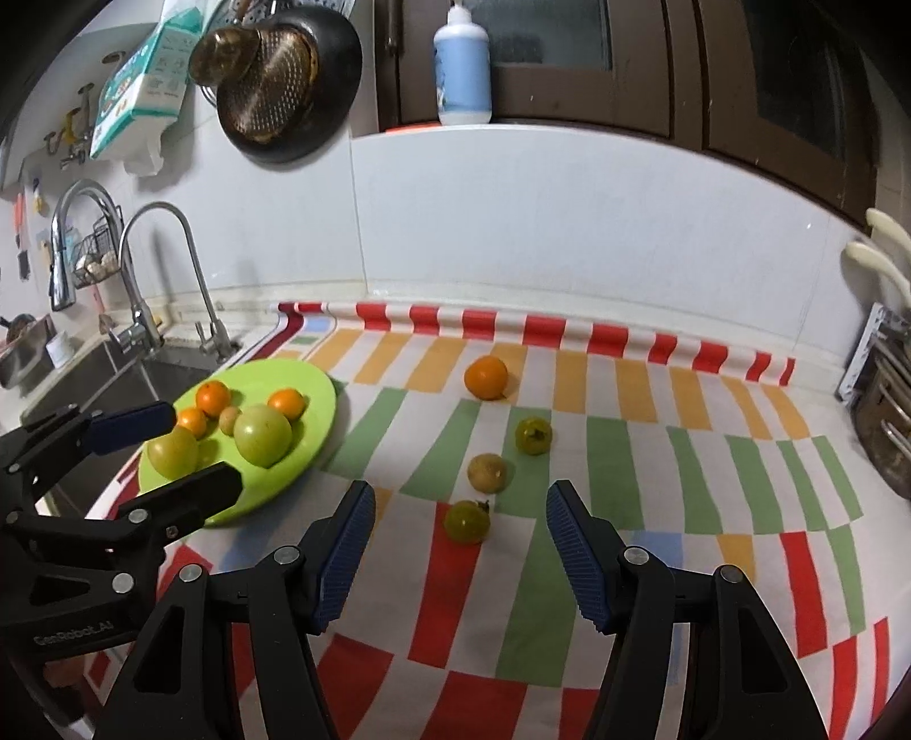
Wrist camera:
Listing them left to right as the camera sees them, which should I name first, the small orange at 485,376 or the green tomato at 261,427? The green tomato.
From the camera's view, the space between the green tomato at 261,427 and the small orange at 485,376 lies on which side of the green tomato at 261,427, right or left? Right.
